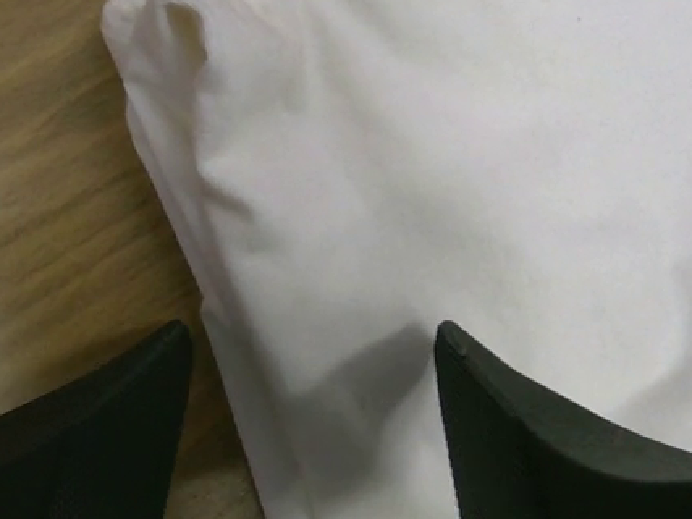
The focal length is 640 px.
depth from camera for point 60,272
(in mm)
145 mm

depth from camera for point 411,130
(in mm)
147 mm

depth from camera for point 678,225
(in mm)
179 mm

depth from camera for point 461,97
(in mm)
152 mm

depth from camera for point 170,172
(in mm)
130 mm

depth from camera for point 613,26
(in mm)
168 mm

